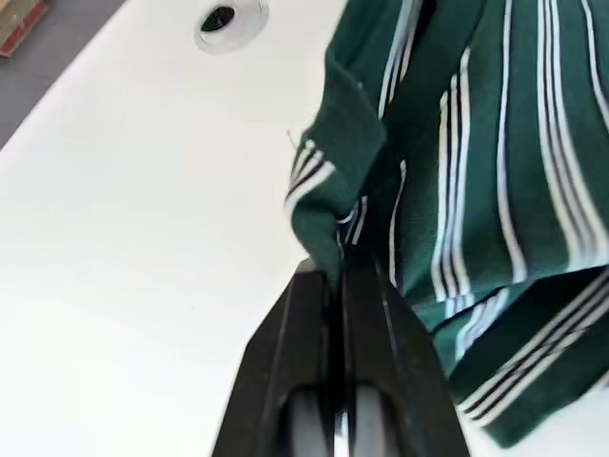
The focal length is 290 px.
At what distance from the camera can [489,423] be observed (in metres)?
0.11

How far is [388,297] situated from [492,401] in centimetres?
8.8

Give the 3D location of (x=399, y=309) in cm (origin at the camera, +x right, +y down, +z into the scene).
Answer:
(1.8, 1.4, 6.2)

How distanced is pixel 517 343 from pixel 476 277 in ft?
0.12

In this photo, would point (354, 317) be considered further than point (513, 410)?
No

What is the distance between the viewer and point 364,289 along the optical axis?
6.4 cm

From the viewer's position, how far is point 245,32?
0.828ft

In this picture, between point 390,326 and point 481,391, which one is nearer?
point 390,326

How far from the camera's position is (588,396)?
0.11 meters

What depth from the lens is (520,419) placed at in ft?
0.37

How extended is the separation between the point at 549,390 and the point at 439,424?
9.8 cm

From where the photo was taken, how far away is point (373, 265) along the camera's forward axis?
0.230ft

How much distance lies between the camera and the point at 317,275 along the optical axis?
0.227 ft

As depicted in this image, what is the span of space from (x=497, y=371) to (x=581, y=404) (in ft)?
0.13

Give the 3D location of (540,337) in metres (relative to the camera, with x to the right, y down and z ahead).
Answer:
(0.087, 0.036, 0.111)

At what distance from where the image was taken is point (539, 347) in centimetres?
11.2

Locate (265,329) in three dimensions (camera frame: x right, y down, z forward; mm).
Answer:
(-11, 18, 62)

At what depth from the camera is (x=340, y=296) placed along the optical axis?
0.07 metres

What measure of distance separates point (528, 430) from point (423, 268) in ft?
0.27
